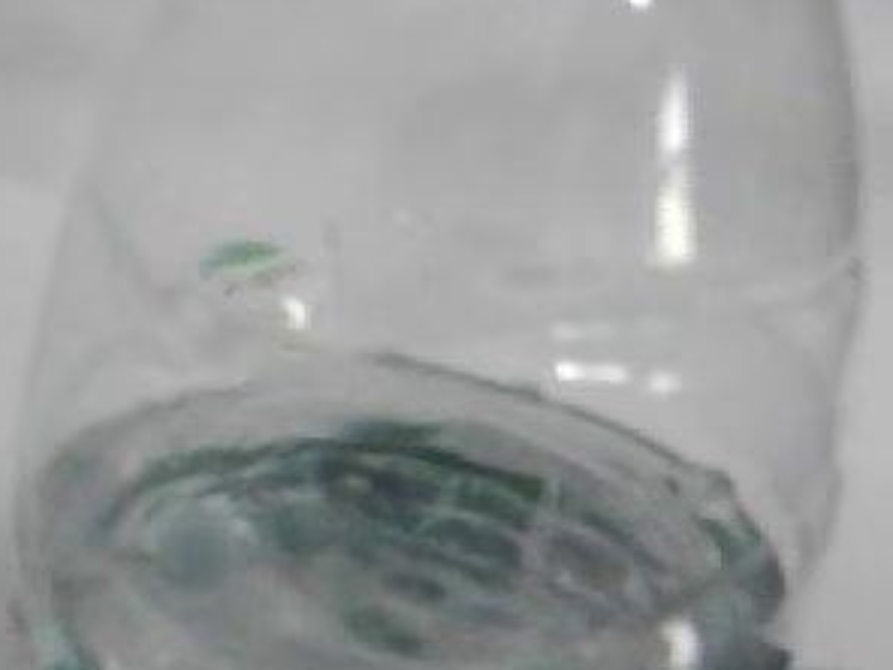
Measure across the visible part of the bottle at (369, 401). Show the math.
True size ≈ 15.5 cm
Edge pixels: (27, 397), (838, 407)
Size in the image = √((838 - 27)² + (407 - 397)²) = 811 px
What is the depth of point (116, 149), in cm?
36.3
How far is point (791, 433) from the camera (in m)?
0.278
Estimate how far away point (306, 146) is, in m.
0.357
